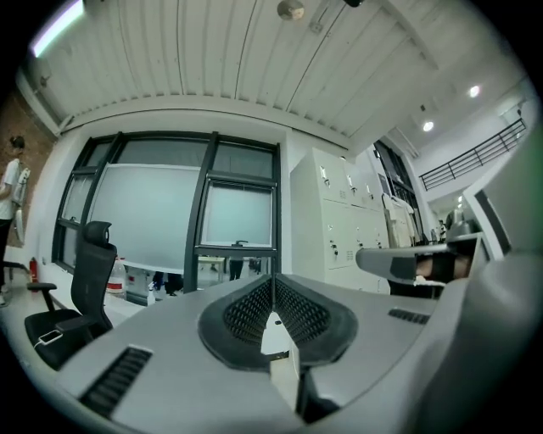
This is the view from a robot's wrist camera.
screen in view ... yes
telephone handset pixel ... no telephone handset in this image
